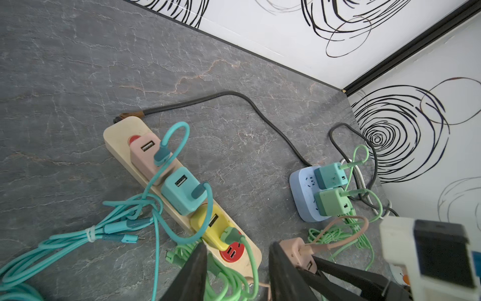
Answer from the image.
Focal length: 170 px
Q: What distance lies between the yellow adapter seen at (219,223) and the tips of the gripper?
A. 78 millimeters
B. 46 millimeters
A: A
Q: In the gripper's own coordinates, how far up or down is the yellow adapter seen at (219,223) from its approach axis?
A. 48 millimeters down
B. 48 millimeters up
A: A
